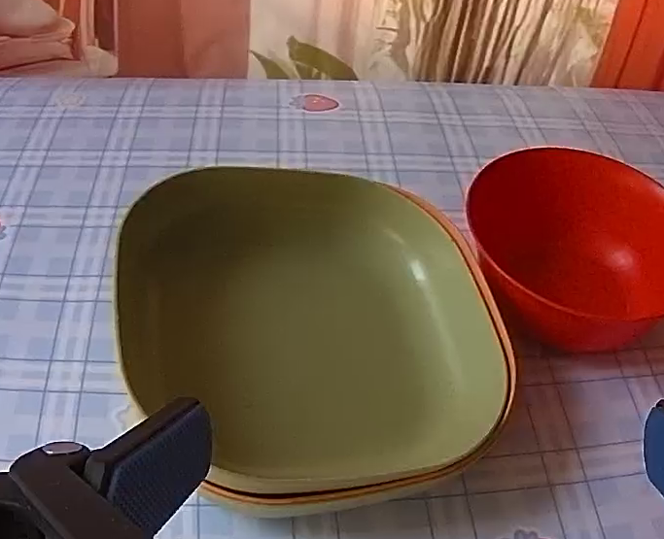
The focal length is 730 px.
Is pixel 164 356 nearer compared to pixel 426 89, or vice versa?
pixel 164 356

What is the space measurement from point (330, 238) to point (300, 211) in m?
0.017

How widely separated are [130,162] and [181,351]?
14.7 cm

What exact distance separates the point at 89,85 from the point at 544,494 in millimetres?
355

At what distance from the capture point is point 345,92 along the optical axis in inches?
17.63

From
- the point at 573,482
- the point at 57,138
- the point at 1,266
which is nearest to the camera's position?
the point at 573,482

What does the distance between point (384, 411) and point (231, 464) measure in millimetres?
61

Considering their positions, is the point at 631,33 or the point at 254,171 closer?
the point at 254,171

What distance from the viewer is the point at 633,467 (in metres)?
0.261

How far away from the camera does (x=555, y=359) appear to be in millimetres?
298

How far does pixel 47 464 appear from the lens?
3.59 inches

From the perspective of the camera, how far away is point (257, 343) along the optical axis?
0.285 meters

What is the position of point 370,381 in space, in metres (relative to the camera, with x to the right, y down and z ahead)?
(0.014, 0.043, 0.278)

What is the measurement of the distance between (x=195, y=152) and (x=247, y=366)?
0.150m

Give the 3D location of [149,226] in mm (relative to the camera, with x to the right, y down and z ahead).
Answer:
(-68, -15, 264)

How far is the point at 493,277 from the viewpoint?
280 millimetres

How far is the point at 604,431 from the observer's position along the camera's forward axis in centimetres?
27.4

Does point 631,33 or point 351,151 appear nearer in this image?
point 351,151

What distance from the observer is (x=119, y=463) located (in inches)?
3.81

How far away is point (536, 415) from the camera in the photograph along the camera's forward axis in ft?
0.911

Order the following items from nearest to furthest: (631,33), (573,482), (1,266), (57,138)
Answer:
(573,482), (1,266), (57,138), (631,33)

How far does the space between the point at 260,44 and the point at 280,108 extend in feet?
0.410

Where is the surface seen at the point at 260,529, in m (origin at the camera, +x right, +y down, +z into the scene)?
(-0.026, 0.089, 0.238)
